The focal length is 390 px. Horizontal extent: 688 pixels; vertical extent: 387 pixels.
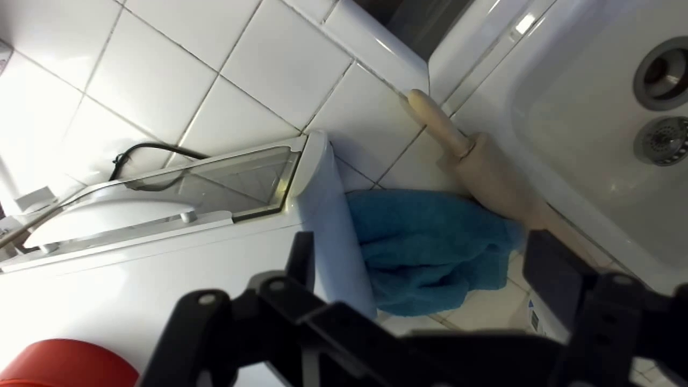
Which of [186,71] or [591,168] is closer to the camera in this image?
[186,71]

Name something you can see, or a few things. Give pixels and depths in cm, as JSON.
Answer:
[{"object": "wooden rolling pin", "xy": [500, 177], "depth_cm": 43.4}, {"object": "sink", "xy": [580, 108], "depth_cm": 46.2}, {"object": "blue towel", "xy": [429, 236], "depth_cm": 50.5}]

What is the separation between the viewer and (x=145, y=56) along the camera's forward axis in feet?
1.430

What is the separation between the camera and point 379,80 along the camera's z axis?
0.443 metres

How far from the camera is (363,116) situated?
0.461 meters

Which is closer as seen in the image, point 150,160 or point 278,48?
point 278,48

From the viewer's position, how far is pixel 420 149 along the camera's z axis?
0.478m

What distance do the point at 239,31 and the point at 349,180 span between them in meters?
0.211

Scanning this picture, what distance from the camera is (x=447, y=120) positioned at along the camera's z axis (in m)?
0.427

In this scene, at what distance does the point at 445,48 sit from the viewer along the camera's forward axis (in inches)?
16.68

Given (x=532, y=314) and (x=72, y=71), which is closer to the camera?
(x=72, y=71)

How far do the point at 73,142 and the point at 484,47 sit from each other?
491 mm

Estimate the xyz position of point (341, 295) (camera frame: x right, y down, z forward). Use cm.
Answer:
(-0.5, 9.3, 36.7)

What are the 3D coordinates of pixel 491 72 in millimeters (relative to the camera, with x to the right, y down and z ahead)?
(157, -134, 430)

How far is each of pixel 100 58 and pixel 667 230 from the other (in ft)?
2.412

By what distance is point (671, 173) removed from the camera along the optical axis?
492 mm

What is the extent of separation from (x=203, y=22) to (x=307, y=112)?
0.143 meters

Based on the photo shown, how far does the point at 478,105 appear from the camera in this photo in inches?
17.58
